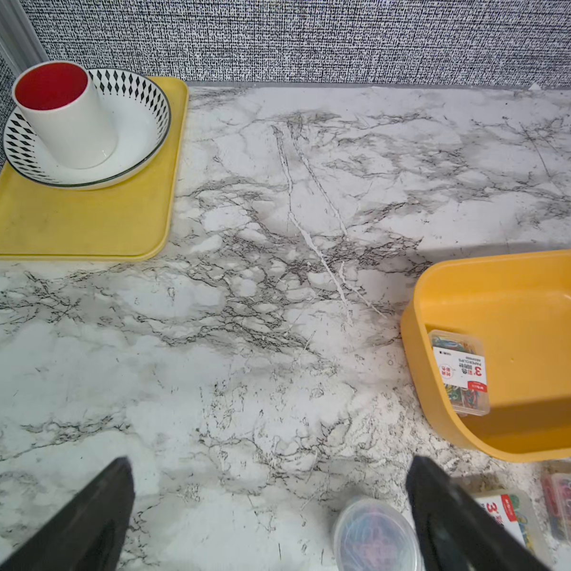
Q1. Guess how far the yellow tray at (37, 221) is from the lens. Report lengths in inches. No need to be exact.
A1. approximately 15 inches

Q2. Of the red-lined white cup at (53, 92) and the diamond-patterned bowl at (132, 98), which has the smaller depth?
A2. the red-lined white cup

